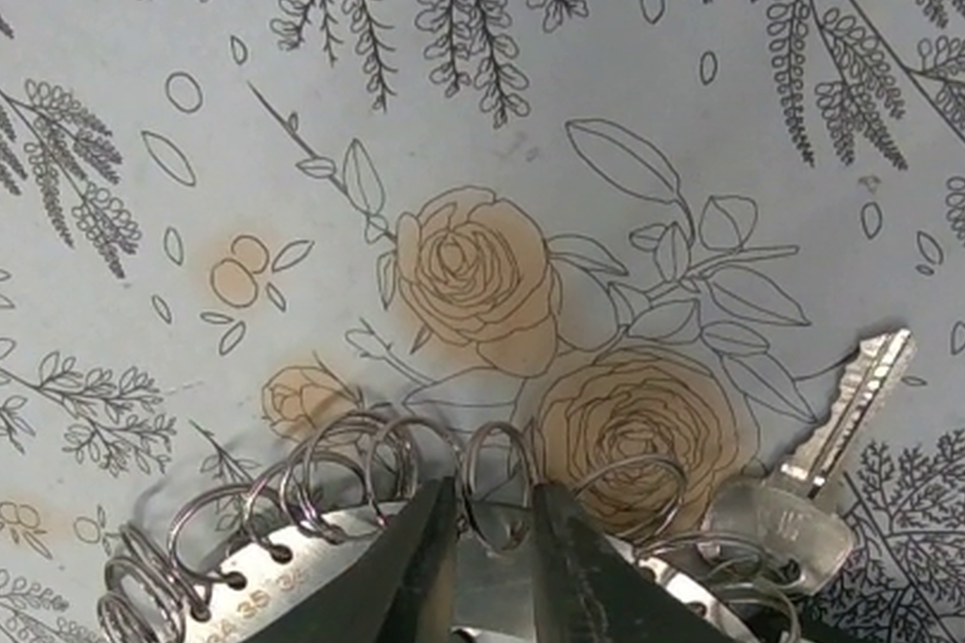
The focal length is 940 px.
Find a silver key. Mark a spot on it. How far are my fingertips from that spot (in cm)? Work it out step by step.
Where the fingertips would meet: at (494, 496), depth ≈ 14.9 cm
Silver key: at (785, 510), depth ≈ 16.3 cm
Ahead = object depth - fingertip depth = 16.3 - 14.9 = 1.4 cm
Right of the fingertips ≈ 5.1 cm
Down from the fingertips ≈ 0.4 cm
Straight-line distance = √(ahead² + right² + down²) = √(1.4² + 5.1² + 0.4²) = 5.3 cm
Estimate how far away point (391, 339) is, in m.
0.16
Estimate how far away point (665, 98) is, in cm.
14.0
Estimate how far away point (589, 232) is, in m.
0.15
